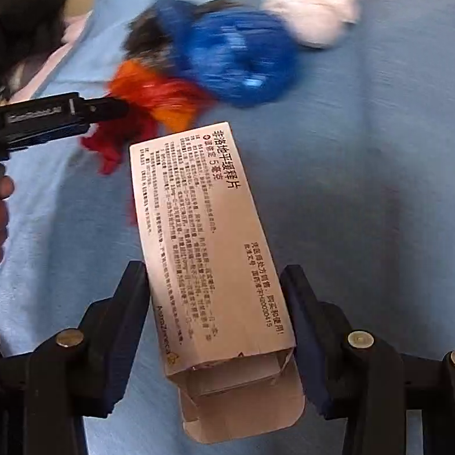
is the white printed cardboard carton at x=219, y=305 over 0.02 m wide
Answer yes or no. yes
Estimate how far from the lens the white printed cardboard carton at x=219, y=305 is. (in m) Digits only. 0.103
